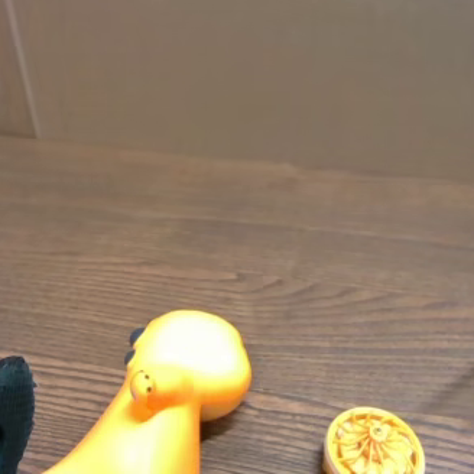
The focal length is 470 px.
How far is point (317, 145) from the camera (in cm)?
60.3
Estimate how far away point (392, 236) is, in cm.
47.6
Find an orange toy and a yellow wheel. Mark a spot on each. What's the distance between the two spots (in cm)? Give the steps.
Orange toy: pixel (164, 395), depth ≈ 21.1 cm
Yellow wheel: pixel (373, 441), depth ≈ 24.9 cm
Gap across the image ≈ 11.1 cm
Depth gap = 24.9 − 21.1 = 3.8 cm
Total distance = √(gap across the image² + depth gap²) = √(11.1² + 3.8²) = 11.7 cm
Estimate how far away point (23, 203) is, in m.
0.506
